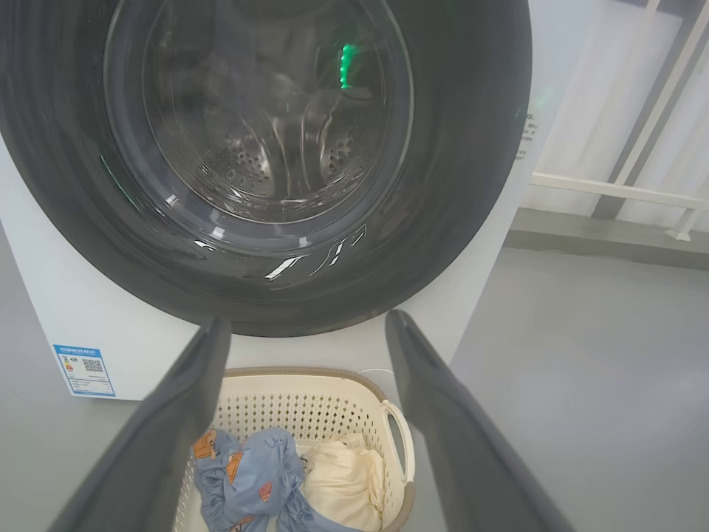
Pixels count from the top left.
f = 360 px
Is the point at (173, 72) less than 80 cm out from the lens? Write 1 for yes and 0 for no. Answer: 1
At what distance from the camera does the door at (258, 148) appear? Answer: About 41 cm.
Can you tell me which is farther away, the point at (207, 152) or the point at (622, 59)? Answer: The point at (622, 59).
I'd like to know the distance between the door at (258, 148) and the point at (132, 341). Answer: About 32 cm.
Give the depth of the point at (603, 167) relative to the camera. Answer: About 145 cm.
Which one is more in the foreground, the point at (554, 174) or the point at (132, 341)? Answer: The point at (132, 341).
i need the depth for the point at (708, 195) Answer: About 147 cm.
